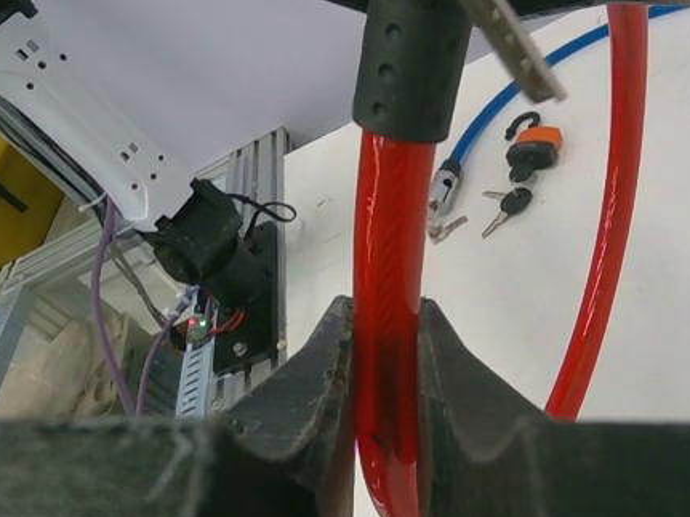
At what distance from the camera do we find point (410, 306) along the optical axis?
115mm

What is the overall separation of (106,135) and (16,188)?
2.802 metres

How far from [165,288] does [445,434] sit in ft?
3.070

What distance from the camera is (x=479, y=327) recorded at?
50.2 centimetres

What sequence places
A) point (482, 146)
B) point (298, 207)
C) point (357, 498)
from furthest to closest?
1. point (298, 207)
2. point (482, 146)
3. point (357, 498)

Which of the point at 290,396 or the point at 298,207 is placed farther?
the point at 298,207

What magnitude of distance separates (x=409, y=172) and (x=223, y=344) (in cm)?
56.5

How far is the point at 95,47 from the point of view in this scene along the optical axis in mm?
805

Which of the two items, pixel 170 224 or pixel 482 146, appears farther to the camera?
pixel 482 146

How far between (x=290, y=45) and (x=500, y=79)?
28.5cm

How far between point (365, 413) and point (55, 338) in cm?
112.6

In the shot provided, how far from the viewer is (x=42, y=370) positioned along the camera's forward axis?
1.080 m

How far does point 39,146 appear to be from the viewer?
841 mm

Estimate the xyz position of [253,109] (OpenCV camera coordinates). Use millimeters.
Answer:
(-127, -210, 882)

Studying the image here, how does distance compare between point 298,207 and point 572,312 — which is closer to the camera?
point 572,312

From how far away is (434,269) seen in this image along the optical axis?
56.9 centimetres

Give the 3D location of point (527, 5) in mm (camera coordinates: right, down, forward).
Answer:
(56, -78, 184)

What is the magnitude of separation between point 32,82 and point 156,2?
345 millimetres

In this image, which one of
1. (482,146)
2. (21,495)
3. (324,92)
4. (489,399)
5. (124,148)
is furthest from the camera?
(324,92)

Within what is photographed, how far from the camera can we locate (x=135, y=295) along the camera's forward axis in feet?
3.456

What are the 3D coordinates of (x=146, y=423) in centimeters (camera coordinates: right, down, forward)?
(-1.1, 0.9, 3.6)

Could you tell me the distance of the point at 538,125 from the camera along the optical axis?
0.595 metres

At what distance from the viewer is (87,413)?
38.59 inches
